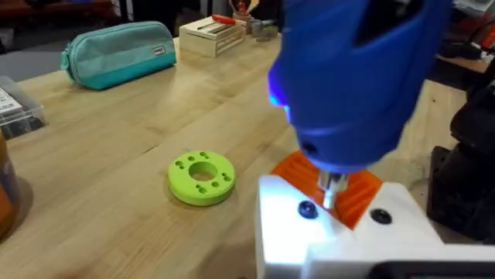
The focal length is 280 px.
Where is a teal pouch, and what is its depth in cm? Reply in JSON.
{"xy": [117, 51], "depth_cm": 53.2}
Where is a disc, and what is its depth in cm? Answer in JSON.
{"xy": [201, 177], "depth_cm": 37.9}
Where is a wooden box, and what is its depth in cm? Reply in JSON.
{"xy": [216, 35], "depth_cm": 69.8}
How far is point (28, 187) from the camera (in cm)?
33.7
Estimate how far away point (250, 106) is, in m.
0.554
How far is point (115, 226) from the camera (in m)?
0.312
